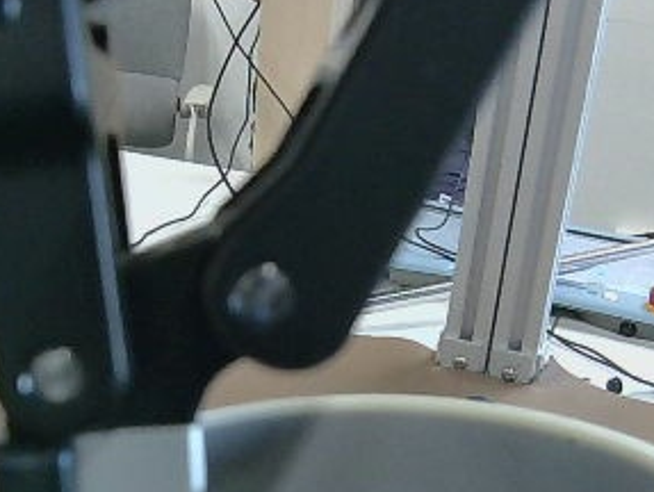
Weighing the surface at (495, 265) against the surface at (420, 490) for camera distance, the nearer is the surface at (420, 490).
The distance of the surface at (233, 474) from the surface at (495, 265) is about 543mm.
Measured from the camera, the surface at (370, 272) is 106mm away.
